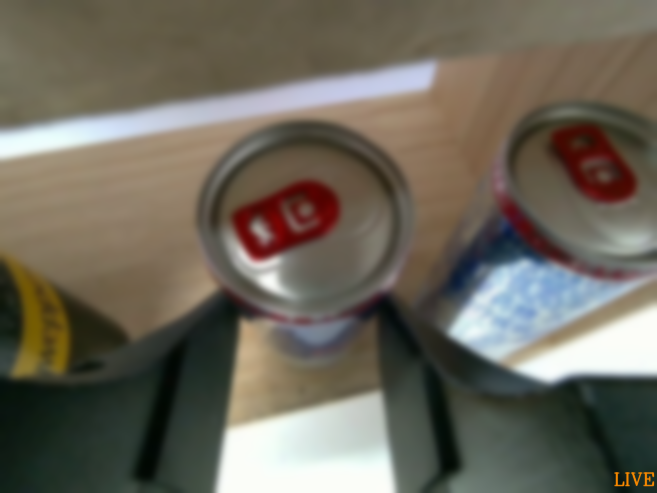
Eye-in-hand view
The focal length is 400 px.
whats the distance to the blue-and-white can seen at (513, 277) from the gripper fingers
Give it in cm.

7.0 cm

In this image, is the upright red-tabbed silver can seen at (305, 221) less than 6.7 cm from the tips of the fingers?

yep

